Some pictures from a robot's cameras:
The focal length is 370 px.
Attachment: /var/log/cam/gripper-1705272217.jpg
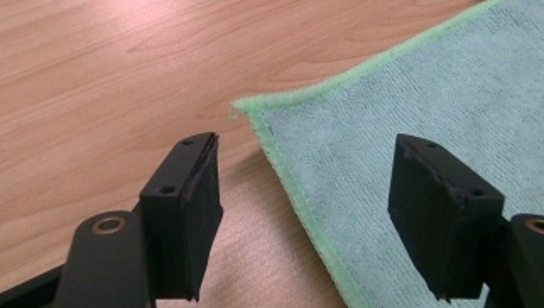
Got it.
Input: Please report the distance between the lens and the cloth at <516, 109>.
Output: Its depth is about 18.0 cm.
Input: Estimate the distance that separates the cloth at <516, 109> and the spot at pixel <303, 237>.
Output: The distance is about 12.9 cm.
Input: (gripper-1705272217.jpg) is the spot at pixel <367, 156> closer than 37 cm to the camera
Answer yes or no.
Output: yes
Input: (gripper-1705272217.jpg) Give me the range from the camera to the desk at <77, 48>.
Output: Looks like 18.9 cm.
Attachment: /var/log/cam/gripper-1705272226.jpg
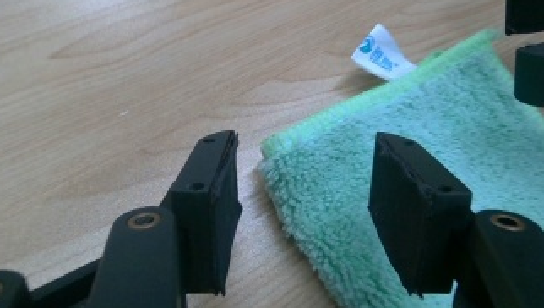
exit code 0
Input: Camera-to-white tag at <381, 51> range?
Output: I'd say 15.6 cm.
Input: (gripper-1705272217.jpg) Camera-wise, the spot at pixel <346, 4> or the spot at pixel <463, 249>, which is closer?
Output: That's the spot at pixel <463, 249>.
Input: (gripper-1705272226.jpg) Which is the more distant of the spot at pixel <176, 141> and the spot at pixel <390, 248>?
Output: The spot at pixel <176, 141> is the farther one.
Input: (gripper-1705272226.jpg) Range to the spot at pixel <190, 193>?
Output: Its depth is about 7.5 cm.
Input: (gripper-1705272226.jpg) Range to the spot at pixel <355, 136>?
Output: 12.8 cm from the camera.
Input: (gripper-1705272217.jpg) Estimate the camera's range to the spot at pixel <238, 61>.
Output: 18.9 cm from the camera.
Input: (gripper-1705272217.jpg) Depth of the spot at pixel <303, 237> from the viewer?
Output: Roughly 14.3 cm from the viewpoint.
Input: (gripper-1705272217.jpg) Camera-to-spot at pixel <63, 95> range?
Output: Close to 17.4 cm.
